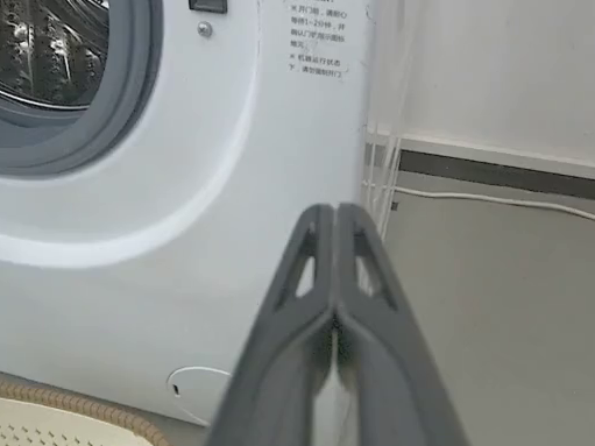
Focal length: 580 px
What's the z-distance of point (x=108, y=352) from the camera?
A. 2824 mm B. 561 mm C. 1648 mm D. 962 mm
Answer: B. 561 mm
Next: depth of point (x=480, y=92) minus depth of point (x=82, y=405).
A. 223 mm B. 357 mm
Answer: B. 357 mm
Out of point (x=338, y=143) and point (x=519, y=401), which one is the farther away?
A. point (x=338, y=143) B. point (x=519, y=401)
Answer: B. point (x=519, y=401)
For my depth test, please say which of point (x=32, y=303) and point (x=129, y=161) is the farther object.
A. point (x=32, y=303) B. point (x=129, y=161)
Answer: A. point (x=32, y=303)
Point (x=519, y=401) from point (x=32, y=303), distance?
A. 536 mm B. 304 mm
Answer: A. 536 mm
